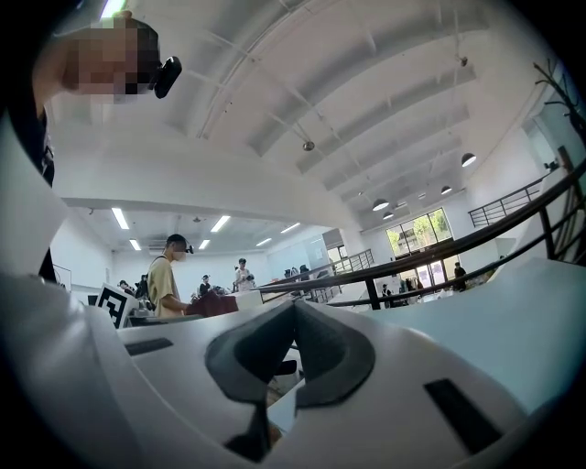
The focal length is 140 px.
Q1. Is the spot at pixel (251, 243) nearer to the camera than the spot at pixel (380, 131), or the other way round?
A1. spot at pixel (380, 131)

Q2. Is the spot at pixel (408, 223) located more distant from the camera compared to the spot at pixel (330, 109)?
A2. yes

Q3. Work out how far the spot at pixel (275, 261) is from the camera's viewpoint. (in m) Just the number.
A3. 6.16

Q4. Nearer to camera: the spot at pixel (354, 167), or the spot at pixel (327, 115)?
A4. spot at pixel (327, 115)

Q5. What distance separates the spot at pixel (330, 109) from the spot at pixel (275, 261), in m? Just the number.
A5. 5.73

